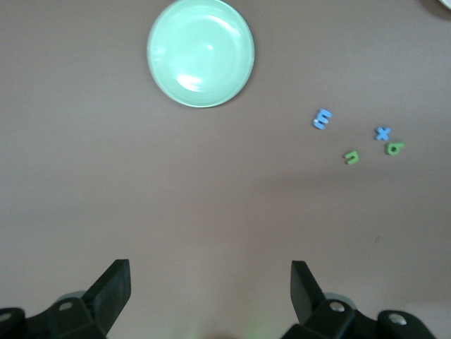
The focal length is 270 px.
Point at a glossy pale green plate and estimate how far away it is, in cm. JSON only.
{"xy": [201, 42], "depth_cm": 53.3}
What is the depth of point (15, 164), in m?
0.599
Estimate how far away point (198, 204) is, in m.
0.608
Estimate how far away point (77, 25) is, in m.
0.537
